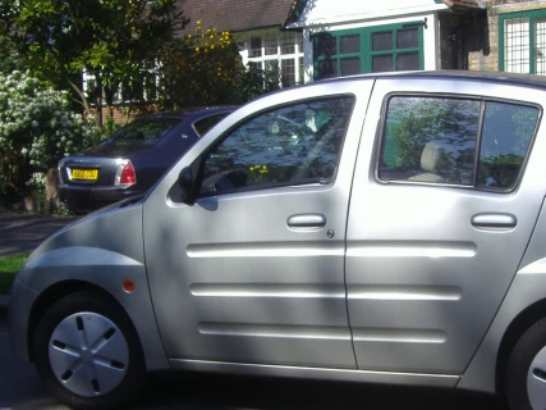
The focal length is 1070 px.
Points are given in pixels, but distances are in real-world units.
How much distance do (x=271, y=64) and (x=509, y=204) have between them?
23.0m

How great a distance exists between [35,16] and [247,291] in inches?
521

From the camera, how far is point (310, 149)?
5.68 meters

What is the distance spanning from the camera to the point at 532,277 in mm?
4987

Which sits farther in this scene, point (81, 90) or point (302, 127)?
point (81, 90)

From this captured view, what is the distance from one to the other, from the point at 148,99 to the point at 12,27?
2639mm

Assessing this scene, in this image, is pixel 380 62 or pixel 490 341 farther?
pixel 380 62

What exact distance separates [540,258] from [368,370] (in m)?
1.06

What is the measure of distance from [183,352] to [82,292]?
2.41 ft

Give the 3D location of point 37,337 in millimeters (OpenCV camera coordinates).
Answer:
(-1376, 776, 6340)

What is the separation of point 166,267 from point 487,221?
1822 mm

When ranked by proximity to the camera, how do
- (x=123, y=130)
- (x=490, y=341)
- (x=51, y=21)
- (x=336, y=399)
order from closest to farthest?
(x=490, y=341) < (x=336, y=399) < (x=123, y=130) < (x=51, y=21)

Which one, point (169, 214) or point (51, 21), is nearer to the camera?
point (169, 214)

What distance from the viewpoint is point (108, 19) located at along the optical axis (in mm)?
18084

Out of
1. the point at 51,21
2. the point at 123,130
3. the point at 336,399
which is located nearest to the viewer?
the point at 336,399

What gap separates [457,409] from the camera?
19.7 ft

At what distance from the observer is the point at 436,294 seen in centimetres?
519

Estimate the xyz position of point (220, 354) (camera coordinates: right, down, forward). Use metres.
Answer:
(-0.29, 0.81, 5.85)

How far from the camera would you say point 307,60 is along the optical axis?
22370mm

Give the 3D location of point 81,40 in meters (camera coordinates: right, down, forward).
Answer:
(-3.27, -2.80, 18.63)

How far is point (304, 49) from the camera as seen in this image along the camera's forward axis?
73.5 feet

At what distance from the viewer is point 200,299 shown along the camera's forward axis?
5810 millimetres

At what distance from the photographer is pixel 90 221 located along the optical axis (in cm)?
626
